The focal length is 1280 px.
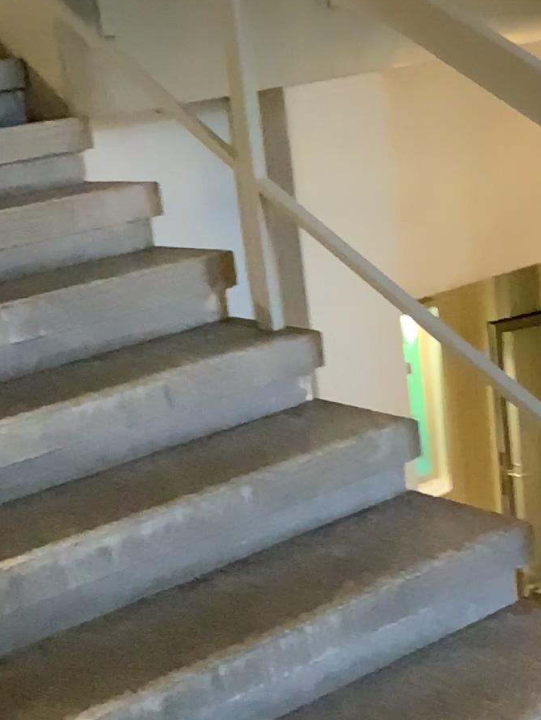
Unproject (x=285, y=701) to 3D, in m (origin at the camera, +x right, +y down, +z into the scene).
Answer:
(0.03, 0.58, 2.14)

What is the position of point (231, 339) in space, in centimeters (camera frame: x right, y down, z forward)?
(-8, -4, 280)

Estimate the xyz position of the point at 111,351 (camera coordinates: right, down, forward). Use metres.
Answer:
(-0.35, -0.02, 2.79)

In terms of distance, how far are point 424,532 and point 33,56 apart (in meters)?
1.80

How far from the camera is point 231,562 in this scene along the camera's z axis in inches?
95.0

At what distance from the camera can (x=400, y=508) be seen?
2.60 m

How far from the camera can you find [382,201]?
179 inches

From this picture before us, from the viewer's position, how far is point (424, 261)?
4.76 metres

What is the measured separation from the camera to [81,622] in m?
2.22

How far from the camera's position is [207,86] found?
3668mm

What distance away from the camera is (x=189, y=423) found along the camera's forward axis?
8.66 feet

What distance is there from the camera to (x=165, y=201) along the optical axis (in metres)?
4.02

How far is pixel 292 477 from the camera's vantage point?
2451 mm
